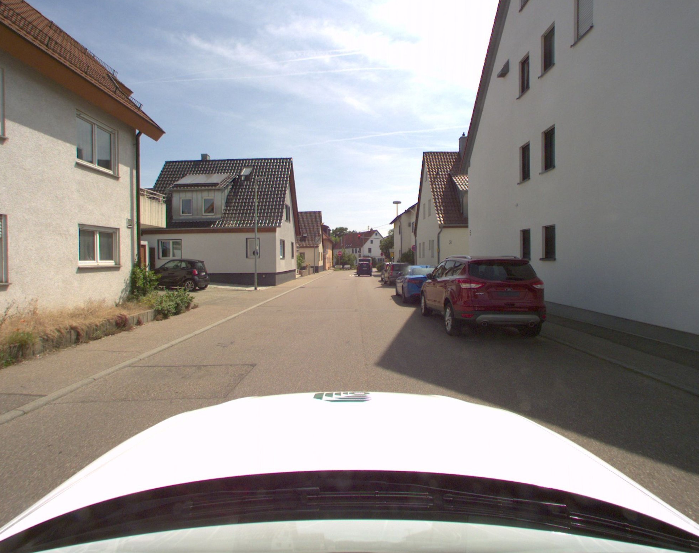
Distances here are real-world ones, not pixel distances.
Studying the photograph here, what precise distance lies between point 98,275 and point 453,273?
872 centimetres

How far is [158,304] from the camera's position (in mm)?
9218

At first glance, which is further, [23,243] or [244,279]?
[244,279]

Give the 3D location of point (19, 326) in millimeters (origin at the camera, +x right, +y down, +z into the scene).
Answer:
(-5580, 830, 5614)

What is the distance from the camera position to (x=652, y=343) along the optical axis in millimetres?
6417

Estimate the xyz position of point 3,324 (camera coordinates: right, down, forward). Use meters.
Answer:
(-5.64, 0.76, 5.41)

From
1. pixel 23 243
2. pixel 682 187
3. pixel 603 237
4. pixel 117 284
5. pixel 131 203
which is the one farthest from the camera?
pixel 131 203

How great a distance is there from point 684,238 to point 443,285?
409 centimetres

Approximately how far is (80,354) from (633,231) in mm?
10556

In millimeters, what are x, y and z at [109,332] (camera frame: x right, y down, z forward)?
(-5167, 1166, 7208)

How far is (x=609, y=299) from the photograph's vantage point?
787 cm

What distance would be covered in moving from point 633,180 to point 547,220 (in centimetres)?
309

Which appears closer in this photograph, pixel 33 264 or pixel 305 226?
pixel 33 264

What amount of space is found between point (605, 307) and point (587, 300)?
1.92 ft

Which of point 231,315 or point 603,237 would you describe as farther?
point 231,315

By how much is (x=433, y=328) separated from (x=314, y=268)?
3797 cm

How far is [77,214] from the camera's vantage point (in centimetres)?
784

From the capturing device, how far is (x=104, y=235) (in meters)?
9.12

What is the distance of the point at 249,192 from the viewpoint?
24.4 meters

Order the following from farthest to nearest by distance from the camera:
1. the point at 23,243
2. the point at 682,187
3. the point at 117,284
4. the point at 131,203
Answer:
the point at 131,203 > the point at 117,284 > the point at 23,243 > the point at 682,187

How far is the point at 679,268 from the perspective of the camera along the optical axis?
620 cm

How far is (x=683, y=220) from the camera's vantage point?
240 inches

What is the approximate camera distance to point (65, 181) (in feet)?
24.5
